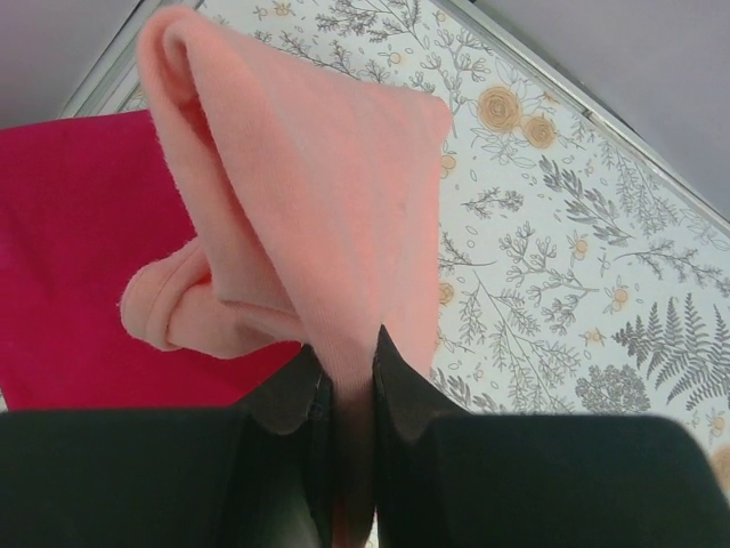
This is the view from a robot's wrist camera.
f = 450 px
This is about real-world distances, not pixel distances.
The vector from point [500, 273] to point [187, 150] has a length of 31.1 centimeters.
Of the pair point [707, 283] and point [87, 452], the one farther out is point [707, 283].
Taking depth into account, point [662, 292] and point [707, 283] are 4.9 centimeters apart.
